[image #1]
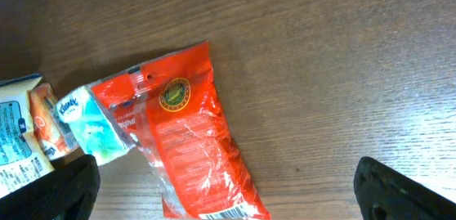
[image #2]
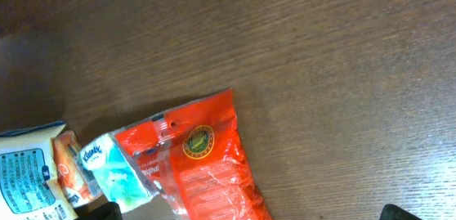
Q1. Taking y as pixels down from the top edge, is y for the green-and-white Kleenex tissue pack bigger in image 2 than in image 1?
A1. Yes.

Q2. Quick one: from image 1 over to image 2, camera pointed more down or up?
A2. Up.

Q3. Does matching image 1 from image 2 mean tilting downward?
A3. Yes.

